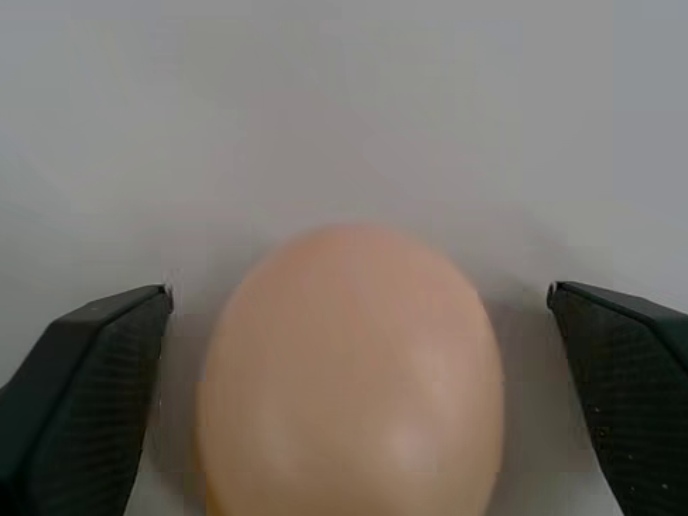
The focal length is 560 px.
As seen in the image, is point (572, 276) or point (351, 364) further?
point (572, 276)

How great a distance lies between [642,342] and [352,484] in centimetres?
4.2

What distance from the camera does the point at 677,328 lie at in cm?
7.1

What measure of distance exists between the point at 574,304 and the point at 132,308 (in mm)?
69

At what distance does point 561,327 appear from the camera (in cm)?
9.3

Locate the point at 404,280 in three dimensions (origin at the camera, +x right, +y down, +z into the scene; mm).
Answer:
(8, 3, 78)

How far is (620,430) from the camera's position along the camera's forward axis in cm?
7.8

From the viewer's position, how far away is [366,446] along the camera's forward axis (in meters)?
0.064

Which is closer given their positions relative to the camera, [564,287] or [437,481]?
[437,481]

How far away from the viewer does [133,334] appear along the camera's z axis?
0.079 metres

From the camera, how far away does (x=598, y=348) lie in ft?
0.278

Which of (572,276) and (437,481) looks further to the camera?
(572,276)

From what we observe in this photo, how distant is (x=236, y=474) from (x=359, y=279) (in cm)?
3.0

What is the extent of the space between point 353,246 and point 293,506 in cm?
3.7

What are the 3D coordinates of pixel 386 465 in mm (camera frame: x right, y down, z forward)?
(5, 24, 63)

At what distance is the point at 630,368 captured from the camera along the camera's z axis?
7.6 centimetres

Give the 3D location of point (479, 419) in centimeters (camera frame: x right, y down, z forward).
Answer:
(1.8, 2.1, 7.3)

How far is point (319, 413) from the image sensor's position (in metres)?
0.066

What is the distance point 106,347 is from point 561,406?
7.1cm

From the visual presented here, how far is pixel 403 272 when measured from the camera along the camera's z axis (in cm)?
7.9

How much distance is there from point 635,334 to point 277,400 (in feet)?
0.158
